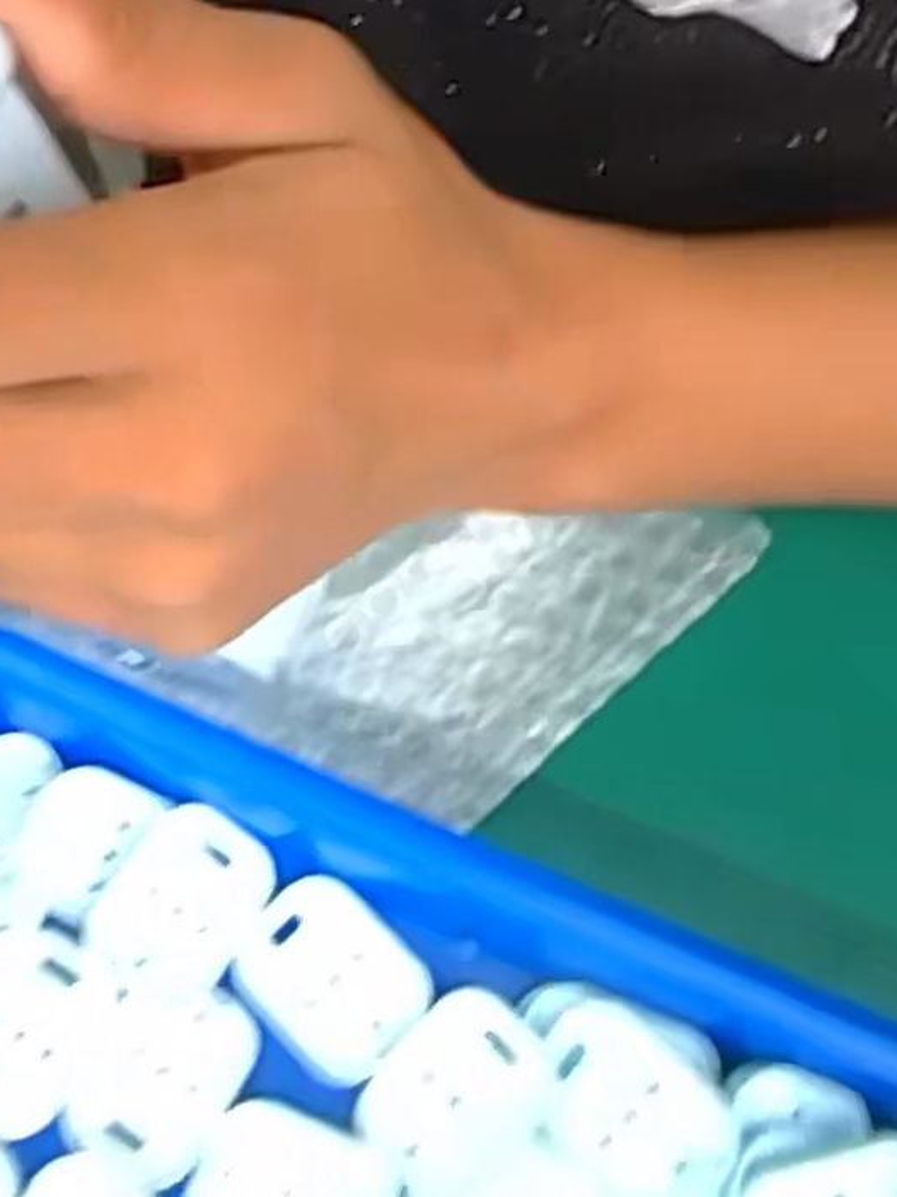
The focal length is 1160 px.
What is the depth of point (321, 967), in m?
0.242
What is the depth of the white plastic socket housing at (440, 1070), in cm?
23.6
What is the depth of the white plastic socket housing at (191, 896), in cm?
24.5
